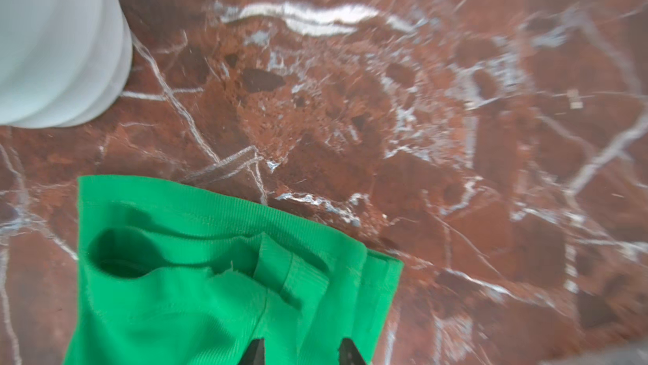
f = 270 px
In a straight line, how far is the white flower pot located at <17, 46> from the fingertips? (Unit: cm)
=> 14.8 cm
